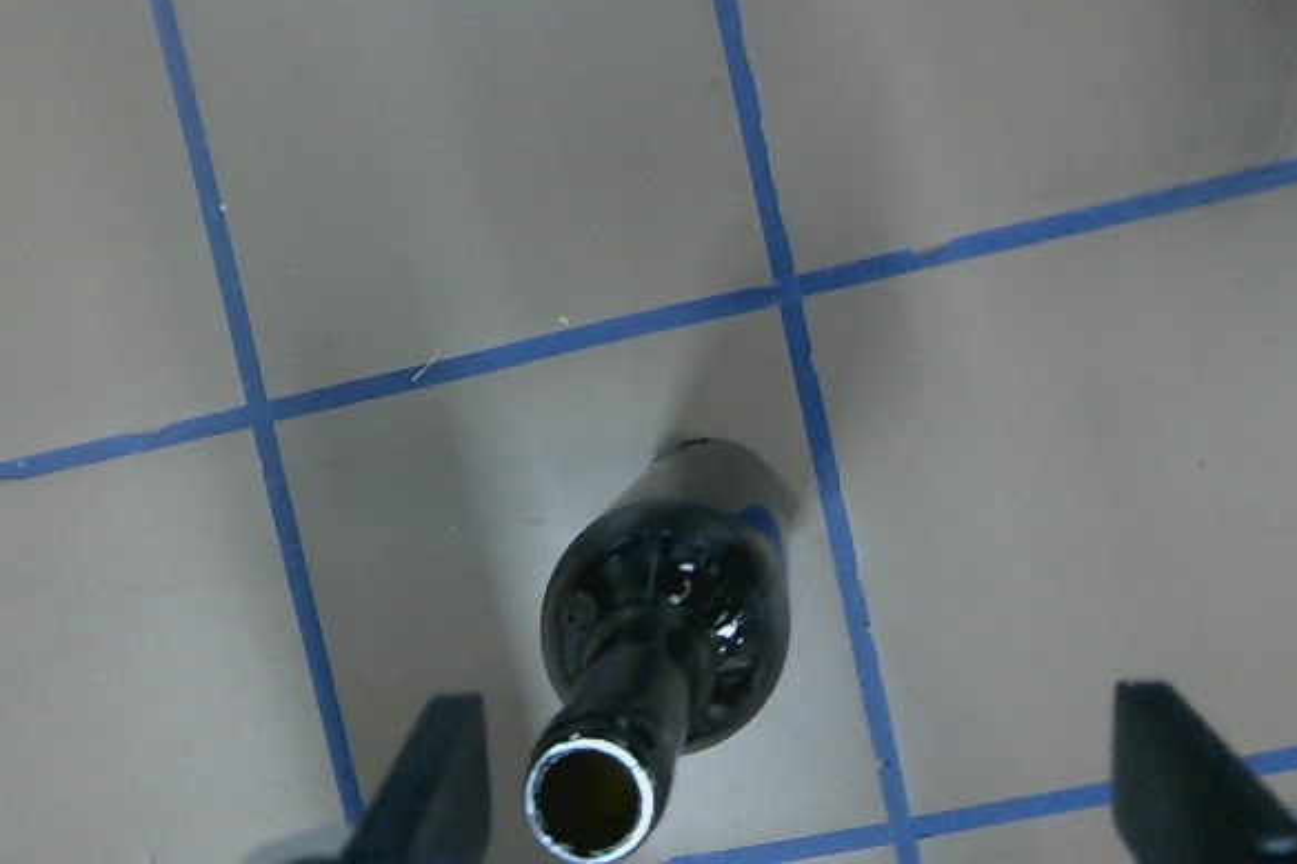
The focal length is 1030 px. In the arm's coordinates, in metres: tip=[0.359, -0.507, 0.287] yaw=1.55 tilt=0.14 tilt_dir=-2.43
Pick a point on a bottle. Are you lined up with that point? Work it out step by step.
Bottle: at (669, 598)
Spot straight below the gripper: (810, 473)
Offset right in the image ≈ -0.039 m
Offset up in the image ≈ -0.015 m
Image right, in the arm's axes = (cos(yaw), sin(yaw)) = (cos(1.55), sin(1.55)) = (0.021, 1.000)
Image up, in the arm's axes = (-sin(yaw), cos(yaw)) = (-1.000, 0.021)
Move = offset right · image right + offset up · image up = -0.039 · (0.021, 1.000) + (-0.015) · (-1.000, 0.021) = (0.014, -0.039) m
Goal = tip + move = (0.359, -0.507) + (0.014, -0.039) = (0.373, -0.546) m
Distance to move = √(0.014² + (-0.039)²) = 0.041 m
Lined up (within 0.02 m)? 0.041 ≥ 0.02, so no
